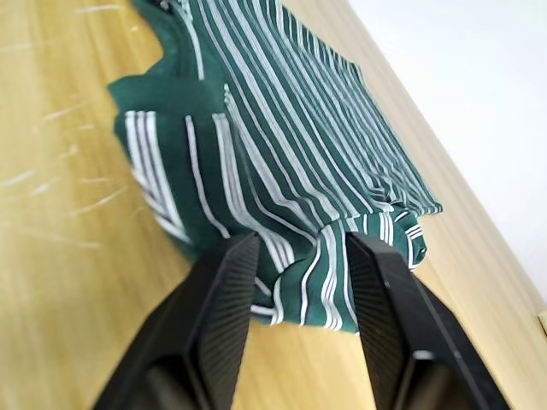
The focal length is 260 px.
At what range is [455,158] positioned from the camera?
60.8 centimetres

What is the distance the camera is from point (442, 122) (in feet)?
1.99

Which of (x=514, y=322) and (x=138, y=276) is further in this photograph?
(x=514, y=322)

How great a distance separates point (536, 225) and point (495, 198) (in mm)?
94

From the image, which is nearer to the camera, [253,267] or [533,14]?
[253,267]

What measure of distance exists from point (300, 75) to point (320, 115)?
2.15 inches

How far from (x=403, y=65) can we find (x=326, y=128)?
1.668 feet

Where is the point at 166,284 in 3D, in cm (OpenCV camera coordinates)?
(-5.1, 2.9, 11.7)

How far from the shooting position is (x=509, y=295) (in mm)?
463

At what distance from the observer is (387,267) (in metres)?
0.07

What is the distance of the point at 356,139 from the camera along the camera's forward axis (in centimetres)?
30.8

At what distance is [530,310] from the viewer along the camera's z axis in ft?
1.63

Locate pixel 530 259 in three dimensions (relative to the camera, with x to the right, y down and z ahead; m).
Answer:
(0.554, 0.084, 0.569)

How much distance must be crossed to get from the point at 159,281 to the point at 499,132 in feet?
2.33

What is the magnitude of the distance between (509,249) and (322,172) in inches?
23.99

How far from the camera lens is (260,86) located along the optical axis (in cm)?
22.9

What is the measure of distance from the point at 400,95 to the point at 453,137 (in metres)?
0.16

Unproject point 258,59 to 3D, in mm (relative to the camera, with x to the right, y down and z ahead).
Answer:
(-21, -153, 246)

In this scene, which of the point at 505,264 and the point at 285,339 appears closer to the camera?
the point at 285,339

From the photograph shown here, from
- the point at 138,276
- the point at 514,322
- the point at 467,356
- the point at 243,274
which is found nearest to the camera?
the point at 467,356

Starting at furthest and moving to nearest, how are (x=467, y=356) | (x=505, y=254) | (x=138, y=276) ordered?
(x=505, y=254) → (x=138, y=276) → (x=467, y=356)

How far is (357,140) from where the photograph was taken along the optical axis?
0.31 metres

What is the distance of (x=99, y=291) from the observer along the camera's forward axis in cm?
10.4
